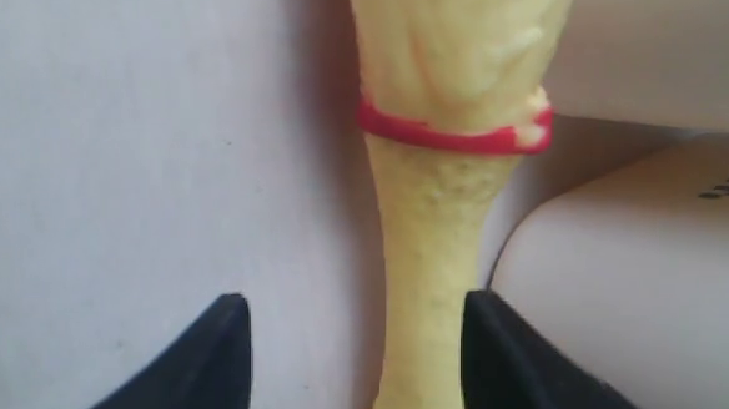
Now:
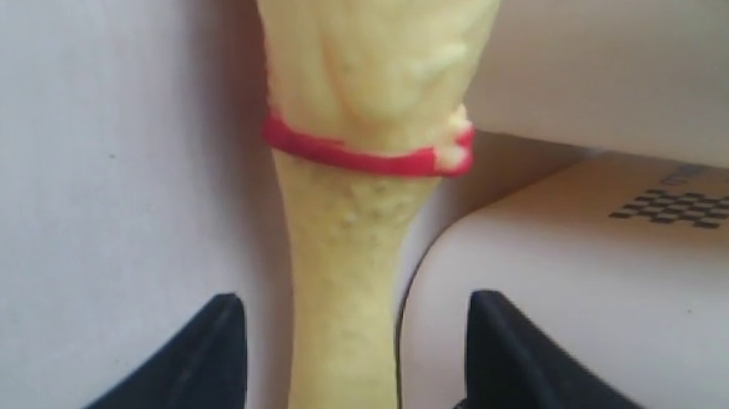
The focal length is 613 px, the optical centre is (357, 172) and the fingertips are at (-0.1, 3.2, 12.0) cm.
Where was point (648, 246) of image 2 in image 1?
out of view
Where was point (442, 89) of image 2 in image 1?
[520, 70]
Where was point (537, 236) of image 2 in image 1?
[620, 216]
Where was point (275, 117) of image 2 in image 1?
[367, 104]
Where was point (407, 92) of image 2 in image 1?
[487, 75]
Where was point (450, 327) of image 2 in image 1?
[532, 304]
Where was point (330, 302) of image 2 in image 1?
[419, 273]
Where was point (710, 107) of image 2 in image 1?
out of view
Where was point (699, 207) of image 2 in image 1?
out of view
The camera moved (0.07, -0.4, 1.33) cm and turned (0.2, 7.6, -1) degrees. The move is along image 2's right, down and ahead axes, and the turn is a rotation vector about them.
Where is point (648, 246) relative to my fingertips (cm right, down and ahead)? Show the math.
Same point in image 1: out of view, so can't triangulate
Depth ≈ 18.7 cm
Right of the camera = (x - centre x) * depth / focal length = (648 - 357) * 18.7 / 613 = 8.9 cm
Down from the camera = (y - centre y) * depth / focal length = (246 - 172) * 18.7 / 613 = 2.3 cm
Offset = (right, down, depth) - fingertips = (8.9, 2.3, 18.7) - (-0.1, 3.2, 12.0) = (9.0, -0.9, 6.7) cm
If I closed now, would that point be between the fingertips? no
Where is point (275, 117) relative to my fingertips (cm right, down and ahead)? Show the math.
Same point in image 1: (367, 104)
Lens distortion: small, but there's too little parallax to triangulate reliably
Depth ≈ 12.7 cm
Right of the camera = (x - centre x) * depth / focal length = (275 - 357) * 12.7 / 613 = -1.7 cm
Down from the camera = (y - centre y) * depth / focal length = (117 - 172) * 12.7 / 613 = -1.1 cm
Offset = (right, down, depth) - fingertips = (-1.7, -1.1, 12.7) - (-0.1, 3.2, 12.0) = (-1.6, -4.3, 0.7) cm
If I closed now, would that point be between the fingertips? no
